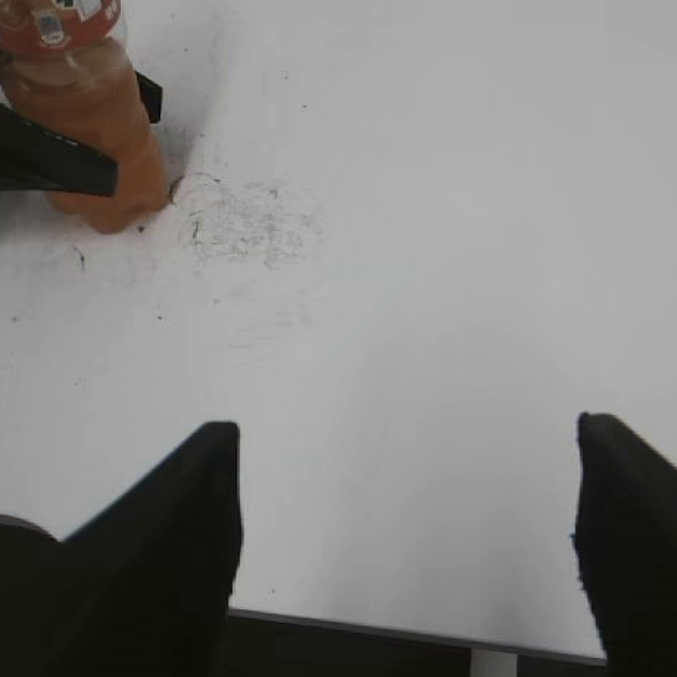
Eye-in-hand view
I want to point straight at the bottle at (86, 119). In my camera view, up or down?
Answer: up
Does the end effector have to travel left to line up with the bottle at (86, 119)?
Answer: yes
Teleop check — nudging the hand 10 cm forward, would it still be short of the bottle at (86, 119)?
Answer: yes
